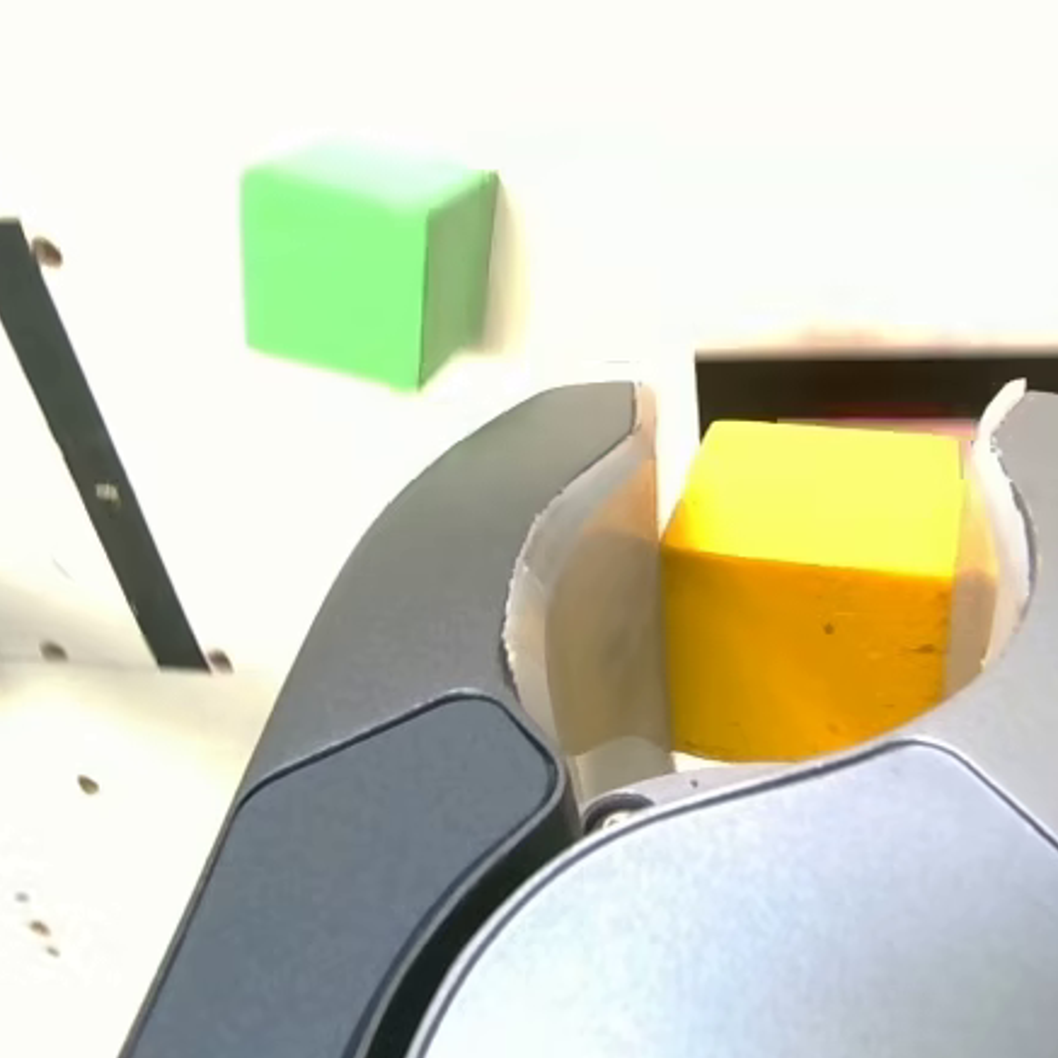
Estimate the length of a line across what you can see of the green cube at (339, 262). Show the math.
Real span ≈ 5.3 cm
Opposite edges: (242, 253), (488, 277)
Apparent span = √((488 − 242)² + (277 − 253)²) = 247 px
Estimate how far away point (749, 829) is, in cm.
5.8
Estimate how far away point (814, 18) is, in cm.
18.5
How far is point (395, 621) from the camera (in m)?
0.082
